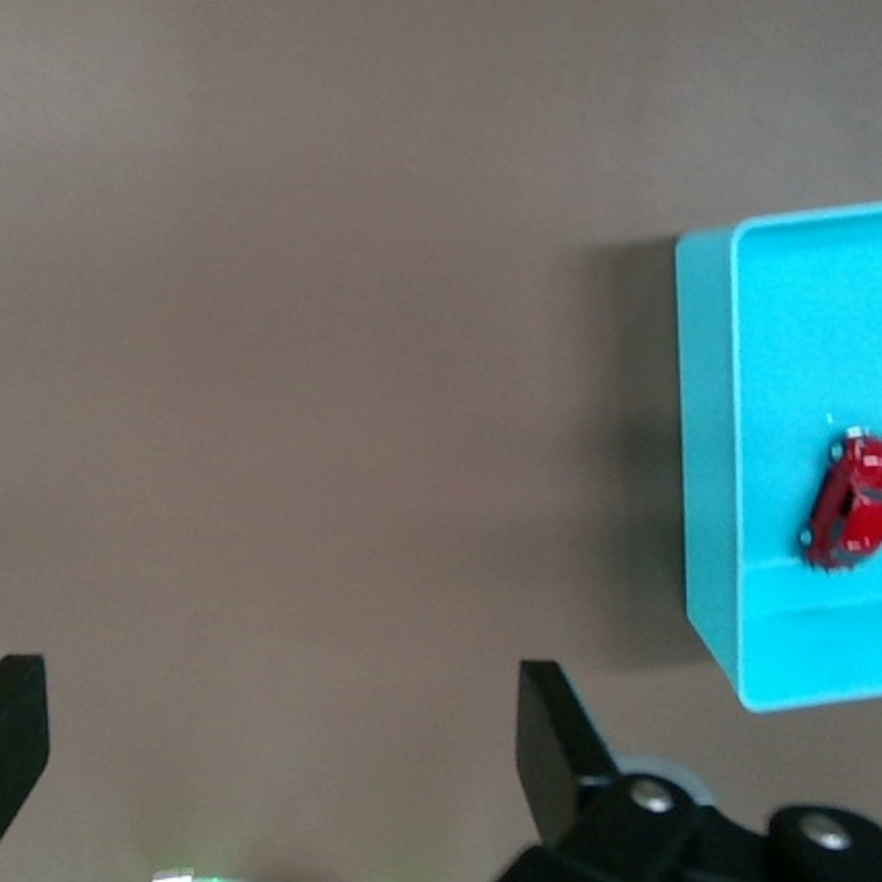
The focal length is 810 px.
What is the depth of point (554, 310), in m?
0.575
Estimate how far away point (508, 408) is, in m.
0.589
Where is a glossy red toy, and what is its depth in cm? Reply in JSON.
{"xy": [851, 516], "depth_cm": 57.7}
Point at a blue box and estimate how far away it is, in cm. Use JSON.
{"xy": [828, 321], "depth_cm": 58.2}
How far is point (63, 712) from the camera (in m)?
0.629
